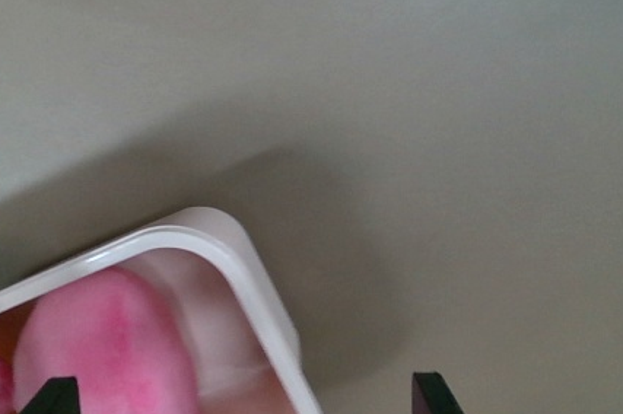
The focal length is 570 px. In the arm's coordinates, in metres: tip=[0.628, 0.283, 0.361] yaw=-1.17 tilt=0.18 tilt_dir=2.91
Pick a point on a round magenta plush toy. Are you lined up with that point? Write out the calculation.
Round magenta plush toy: at (104, 330)
Where the gripper would land: (311, 145)
Offset right in the picture ≈ -0.153 m
Offset up in the picture ≈ -0.121 m
Picture right, in the arm's axes = (cos(yaw), sin(yaw)) = (cos(-1.17), sin(-1.17)) = (0.390, -0.921)
Picture up, in the arm's axes = (-sin(yaw), cos(yaw)) = (0.921, 0.390)
Move = offset right × picture right + offset up × picture up = -0.153 × (0.390, -0.921) + (-0.121) × (0.921, 0.390) = (-0.171, 0.094) m
New position = tip + move = (0.628, 0.283) + (-0.171, 0.094) = (0.457, 0.377) m
Distance to move = √((-0.171)² + 0.094²) = 0.195 m
Lined up (within 0.02 m)? 0.195 ≥ 0.02, so no
